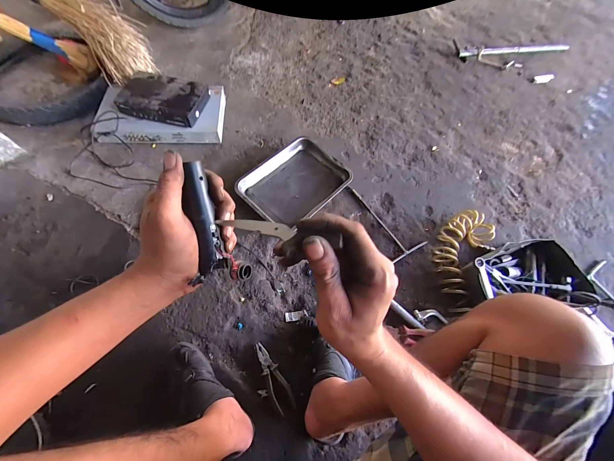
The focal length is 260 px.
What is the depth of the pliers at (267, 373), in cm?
67.3
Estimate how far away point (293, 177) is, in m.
0.90
